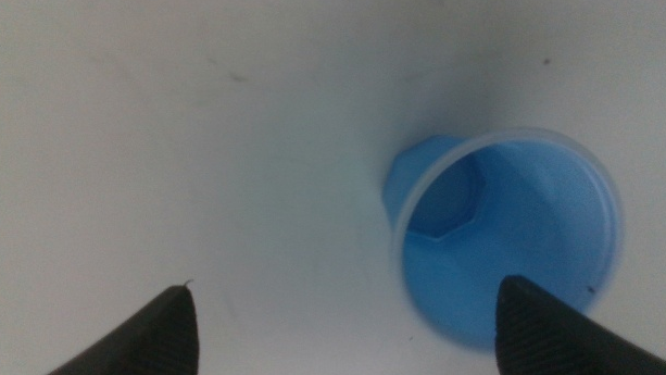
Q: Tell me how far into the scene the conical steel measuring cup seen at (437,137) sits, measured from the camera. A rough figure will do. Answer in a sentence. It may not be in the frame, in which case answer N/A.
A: N/A
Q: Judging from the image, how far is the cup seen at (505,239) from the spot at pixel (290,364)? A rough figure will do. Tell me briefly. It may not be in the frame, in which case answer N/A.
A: Around 12 cm.
